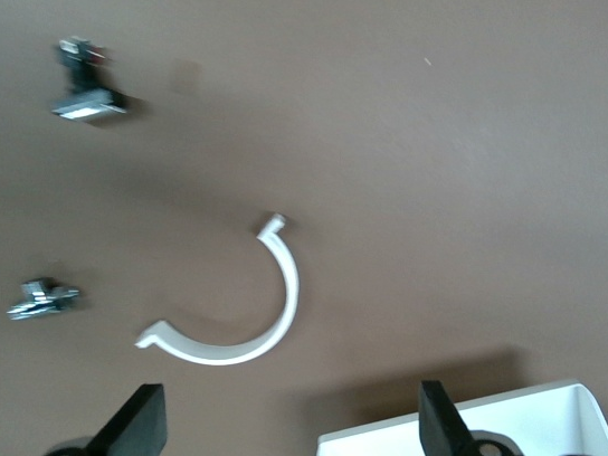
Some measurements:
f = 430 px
**Question:** Does the end effector need a leftward or rightward shift to align with the white curved clip?
**Answer:** left

**Question:** How far must the jaws travel forward to reach the level of the white curved clip?
**Answer:** 26.5 cm

